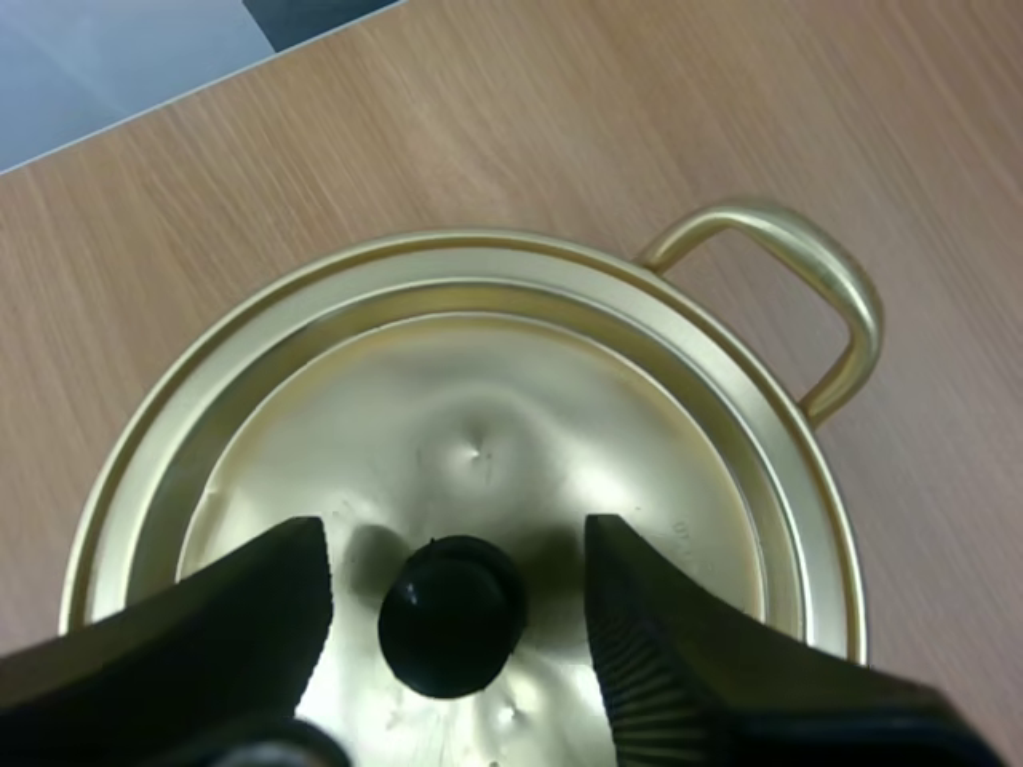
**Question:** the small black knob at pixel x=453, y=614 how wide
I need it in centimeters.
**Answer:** 2.4 cm

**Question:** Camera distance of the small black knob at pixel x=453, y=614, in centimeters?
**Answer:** 11.2 cm

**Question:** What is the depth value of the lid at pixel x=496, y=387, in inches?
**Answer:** 5.6 in

